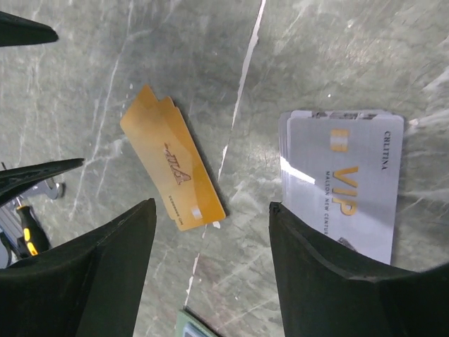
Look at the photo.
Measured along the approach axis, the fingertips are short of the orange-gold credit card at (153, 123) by 95 millimetres.
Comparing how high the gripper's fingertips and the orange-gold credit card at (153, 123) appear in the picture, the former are lower.
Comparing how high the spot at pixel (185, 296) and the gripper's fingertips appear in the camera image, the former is lower.
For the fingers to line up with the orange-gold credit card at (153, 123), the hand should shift 47 millimetres to the left.
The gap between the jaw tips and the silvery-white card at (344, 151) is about 72 millimetres.
